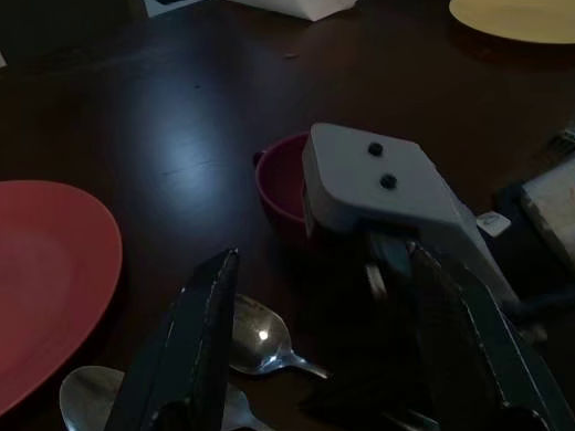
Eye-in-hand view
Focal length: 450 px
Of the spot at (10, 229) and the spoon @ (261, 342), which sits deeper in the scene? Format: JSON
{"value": "spot at (10, 229)"}
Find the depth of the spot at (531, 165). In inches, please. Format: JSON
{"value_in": 14.5}
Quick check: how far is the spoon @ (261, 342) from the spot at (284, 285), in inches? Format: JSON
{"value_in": 2.1}
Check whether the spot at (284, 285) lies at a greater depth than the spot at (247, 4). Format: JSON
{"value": false}
